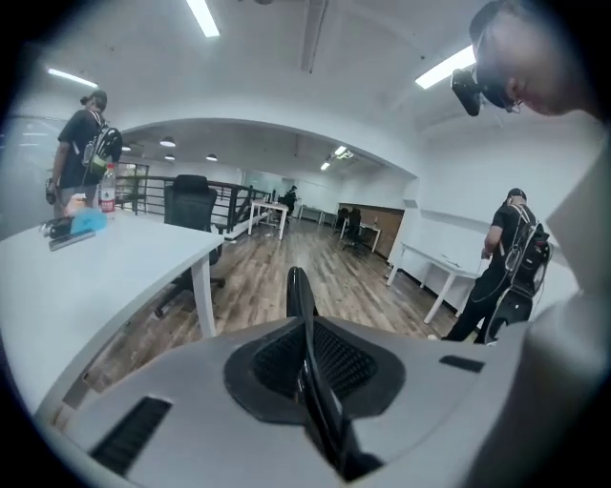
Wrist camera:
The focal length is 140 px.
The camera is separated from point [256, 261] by 203.8 cm.
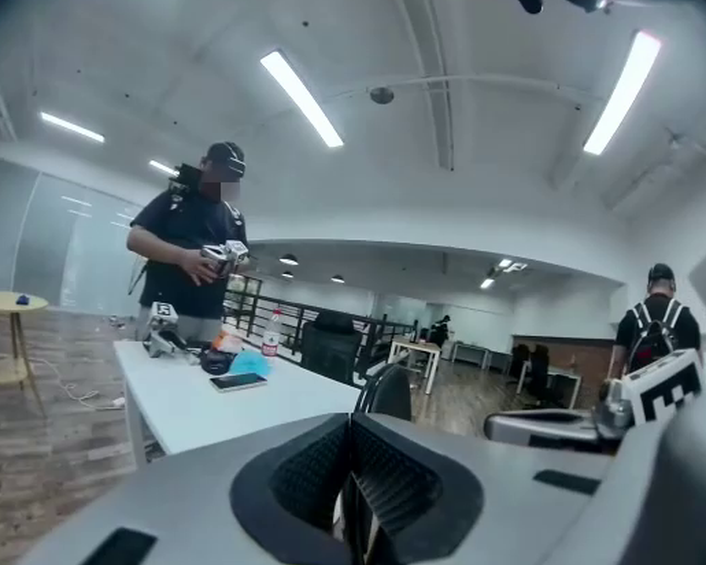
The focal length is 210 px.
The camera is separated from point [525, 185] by 243.3 cm.
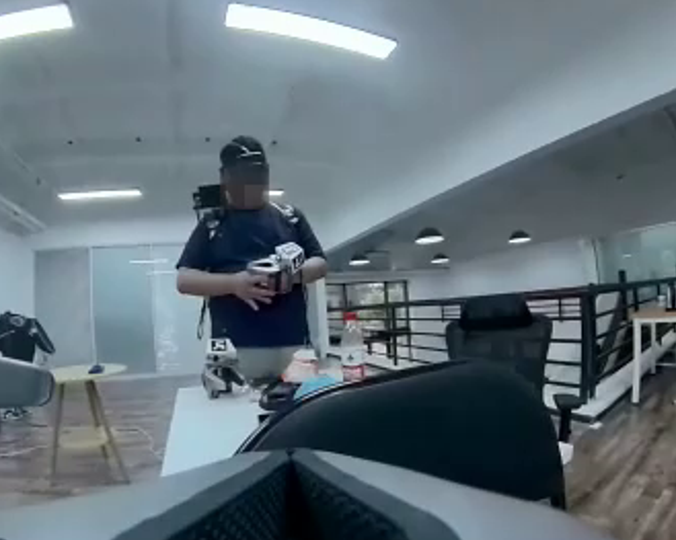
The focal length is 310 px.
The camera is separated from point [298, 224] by 134.3 cm.
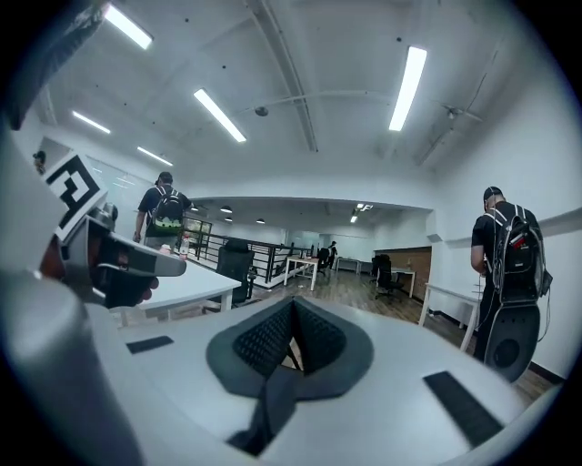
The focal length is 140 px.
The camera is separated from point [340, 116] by 215.3 cm.
